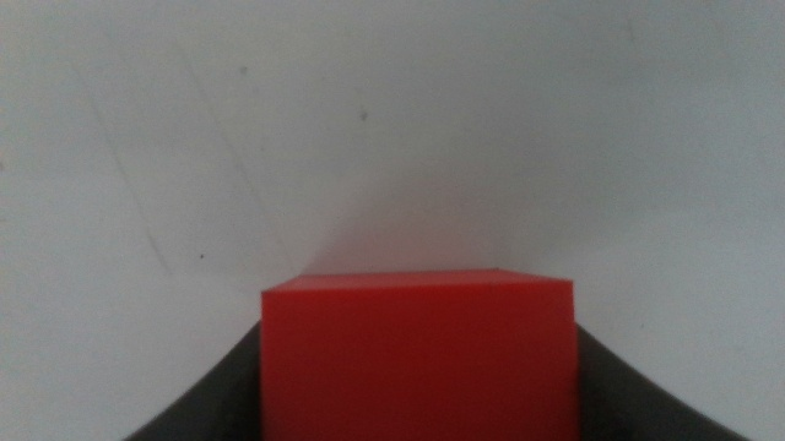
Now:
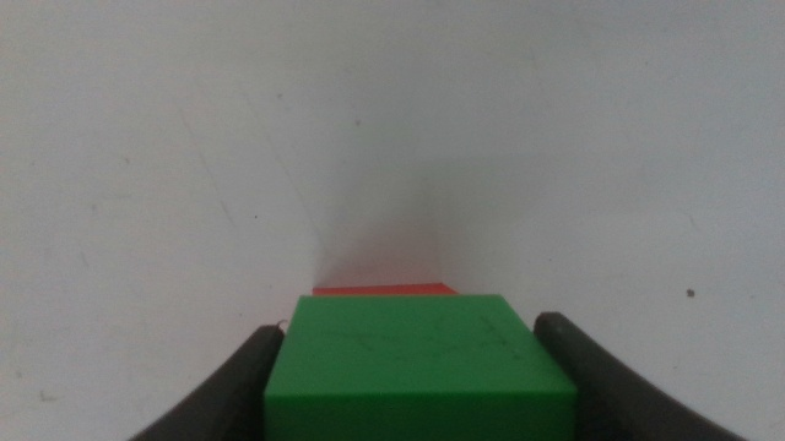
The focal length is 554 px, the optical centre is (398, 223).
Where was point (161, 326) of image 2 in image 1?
[48, 407]
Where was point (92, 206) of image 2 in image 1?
out of view
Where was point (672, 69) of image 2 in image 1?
out of view
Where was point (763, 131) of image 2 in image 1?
out of view
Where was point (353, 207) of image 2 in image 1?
[346, 234]
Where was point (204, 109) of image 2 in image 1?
[118, 77]
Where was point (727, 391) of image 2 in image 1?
out of view
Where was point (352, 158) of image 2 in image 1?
[346, 160]
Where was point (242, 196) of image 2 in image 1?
[175, 214]
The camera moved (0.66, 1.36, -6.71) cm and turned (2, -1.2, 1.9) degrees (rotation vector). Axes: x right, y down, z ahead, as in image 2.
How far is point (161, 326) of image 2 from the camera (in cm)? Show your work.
In image 1: (48, 407)
Lens distortion: small
Corrected for the turn = (48, 407) rotated by (-2, 1.2, -1.9) degrees = (66, 438)
Parallax in y = 438 − 326 = 112 px
Pixels from centre = 438 − 223 = 215 px
Depth = (focal length × move down − pixels from centre × move ahead) / parallax = (554 × 1.36 − 215 × (-6.71)) / 112 = (753.44 − (-1442.65)) / 112 = 2196.09 / 112 = 19.6 cm
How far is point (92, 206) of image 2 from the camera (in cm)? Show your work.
In image 1: out of view, so can't triangulate
Estimated depth ≈ 19.2 cm
